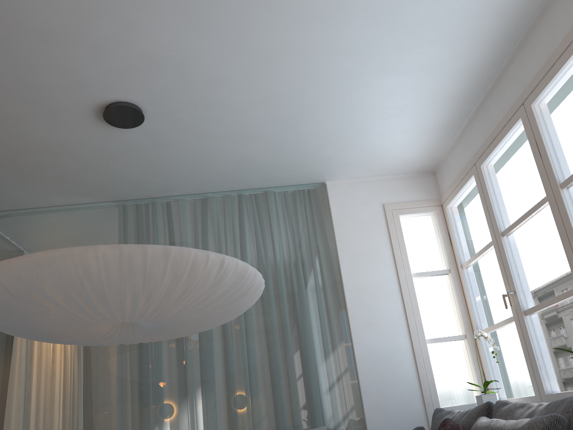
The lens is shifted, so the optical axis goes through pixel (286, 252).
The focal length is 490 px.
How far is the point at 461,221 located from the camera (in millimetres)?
36034

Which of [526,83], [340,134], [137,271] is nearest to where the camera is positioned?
[137,271]

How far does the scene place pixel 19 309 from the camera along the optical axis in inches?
83.0

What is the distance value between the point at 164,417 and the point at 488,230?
26.8 metres

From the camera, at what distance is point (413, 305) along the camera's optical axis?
3.86 meters

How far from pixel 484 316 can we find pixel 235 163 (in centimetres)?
3482

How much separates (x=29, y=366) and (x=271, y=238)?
6.63 ft

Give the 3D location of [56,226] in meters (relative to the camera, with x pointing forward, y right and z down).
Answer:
(3.95, -1.84, -0.21)

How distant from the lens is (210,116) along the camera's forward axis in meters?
3.14

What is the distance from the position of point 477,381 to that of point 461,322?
19119mm

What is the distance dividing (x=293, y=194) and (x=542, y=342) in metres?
33.6

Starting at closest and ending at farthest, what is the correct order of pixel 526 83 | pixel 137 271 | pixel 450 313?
pixel 137 271 < pixel 526 83 < pixel 450 313

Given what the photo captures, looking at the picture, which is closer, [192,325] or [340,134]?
[192,325]

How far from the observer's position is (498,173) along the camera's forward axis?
2659 cm

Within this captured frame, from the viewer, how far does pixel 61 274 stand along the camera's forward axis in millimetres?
1937

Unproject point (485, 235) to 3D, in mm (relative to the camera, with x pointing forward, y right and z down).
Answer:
(27405, 11048, -899)

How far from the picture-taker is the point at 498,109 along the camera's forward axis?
3142mm

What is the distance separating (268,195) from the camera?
4.13 metres

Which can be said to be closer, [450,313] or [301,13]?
[301,13]

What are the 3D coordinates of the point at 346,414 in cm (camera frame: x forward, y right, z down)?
(357, 43, 117)

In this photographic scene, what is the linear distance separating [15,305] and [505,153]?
36.1 m

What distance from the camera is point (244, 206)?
13.4ft

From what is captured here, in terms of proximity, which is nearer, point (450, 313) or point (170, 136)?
point (170, 136)
